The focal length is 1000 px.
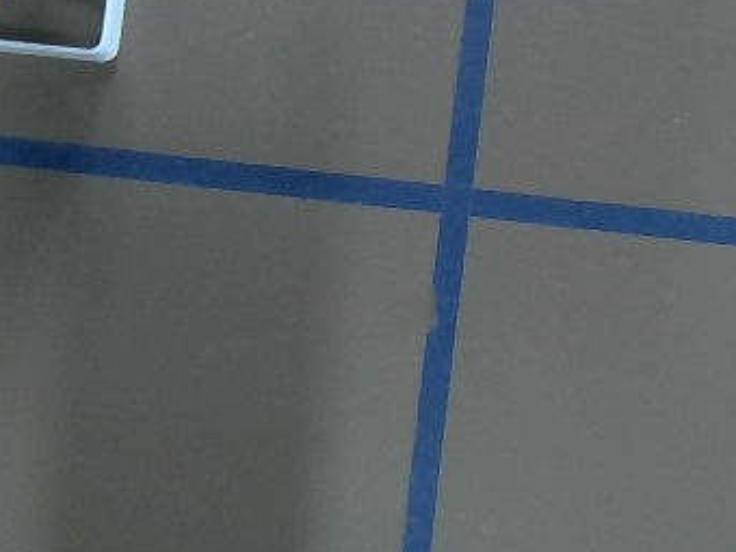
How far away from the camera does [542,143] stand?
0.340 metres

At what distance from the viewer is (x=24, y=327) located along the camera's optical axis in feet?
1.164

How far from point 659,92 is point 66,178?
20.6 centimetres

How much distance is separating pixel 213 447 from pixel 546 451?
0.113 m

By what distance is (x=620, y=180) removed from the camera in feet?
1.111

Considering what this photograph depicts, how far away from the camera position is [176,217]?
35.0cm

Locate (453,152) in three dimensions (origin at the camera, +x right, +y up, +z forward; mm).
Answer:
(29, 43, 342)

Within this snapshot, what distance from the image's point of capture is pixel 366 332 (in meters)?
0.347

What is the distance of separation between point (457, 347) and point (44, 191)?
0.151 metres

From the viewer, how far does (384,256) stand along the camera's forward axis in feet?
1.133

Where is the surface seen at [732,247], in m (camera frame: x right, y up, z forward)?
(0.126, 0.009, 0.337)

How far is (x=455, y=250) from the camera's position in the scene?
344mm

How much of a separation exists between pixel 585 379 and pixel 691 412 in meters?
0.038

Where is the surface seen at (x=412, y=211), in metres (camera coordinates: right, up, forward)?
(0.015, 0.022, 0.344)

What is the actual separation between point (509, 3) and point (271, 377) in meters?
0.153

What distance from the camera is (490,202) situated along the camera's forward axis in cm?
34.2

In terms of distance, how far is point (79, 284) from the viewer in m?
0.353

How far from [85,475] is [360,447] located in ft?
0.304
